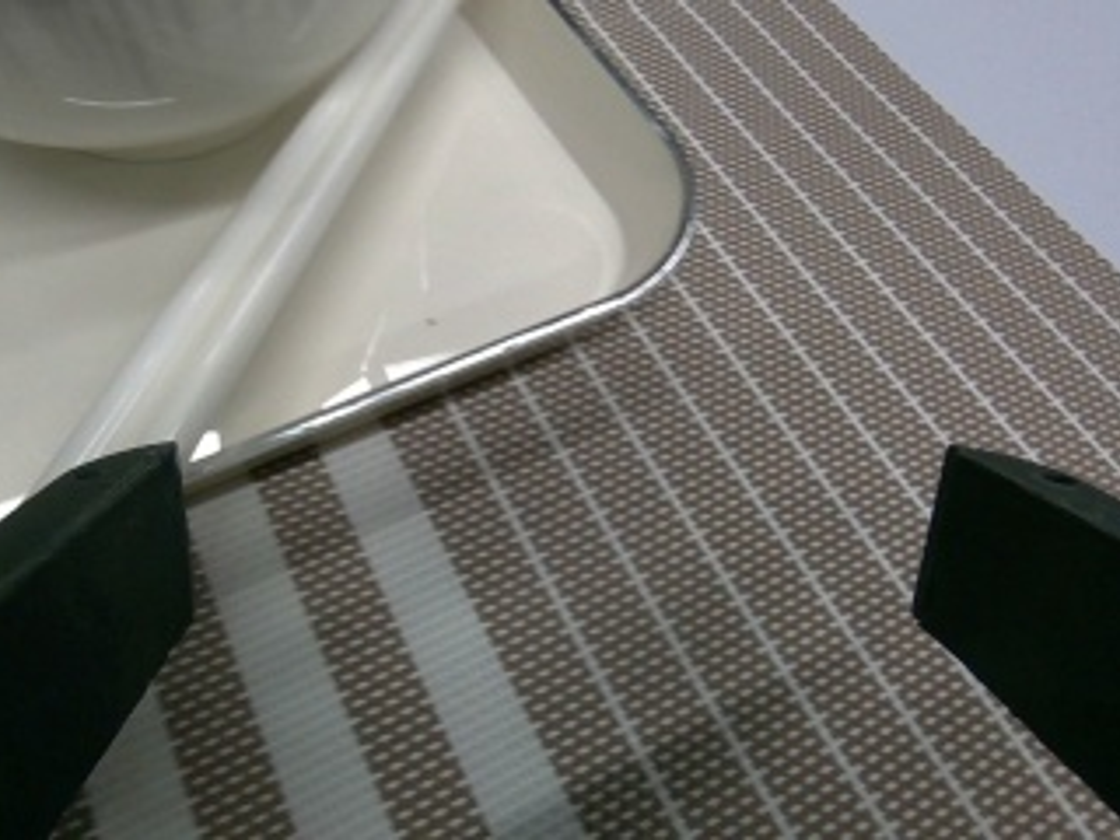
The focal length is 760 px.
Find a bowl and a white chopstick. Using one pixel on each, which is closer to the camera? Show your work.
Bowl: pixel (113, 78), depth ≈ 10.2 cm
White chopstick: pixel (162, 397), depth ≈ 12.4 cm
Compare the depths: 10.2 < 12.4
Closer to the camera: bowl
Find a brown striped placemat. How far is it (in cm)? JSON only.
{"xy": [554, 631], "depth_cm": 11.4}
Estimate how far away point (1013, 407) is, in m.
0.14
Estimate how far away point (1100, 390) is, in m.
0.14
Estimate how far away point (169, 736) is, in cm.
10.3
